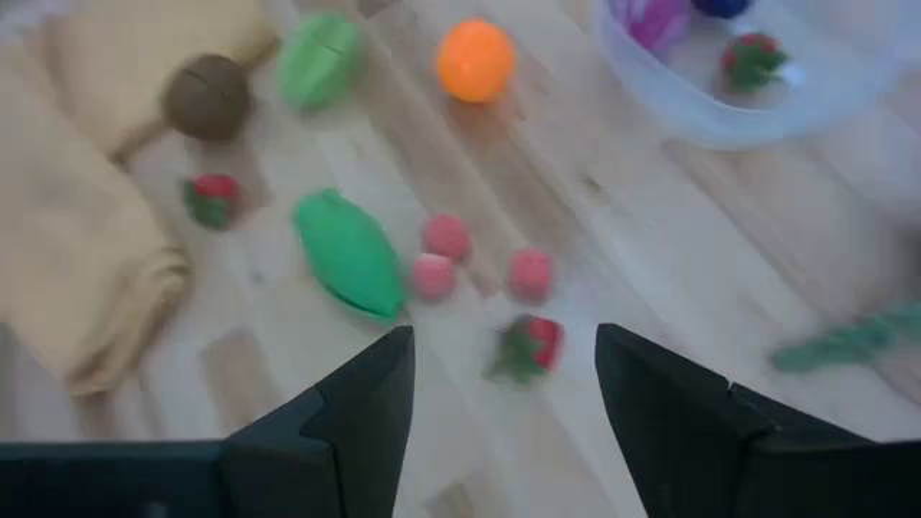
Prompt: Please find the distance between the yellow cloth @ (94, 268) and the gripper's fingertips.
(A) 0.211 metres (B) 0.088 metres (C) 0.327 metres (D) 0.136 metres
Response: (C)

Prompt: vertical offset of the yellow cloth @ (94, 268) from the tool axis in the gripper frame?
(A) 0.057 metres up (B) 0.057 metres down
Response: (B)

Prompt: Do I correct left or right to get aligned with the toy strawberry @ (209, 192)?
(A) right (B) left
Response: (B)

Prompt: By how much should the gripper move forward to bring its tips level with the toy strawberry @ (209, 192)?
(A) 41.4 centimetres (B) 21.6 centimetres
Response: (B)

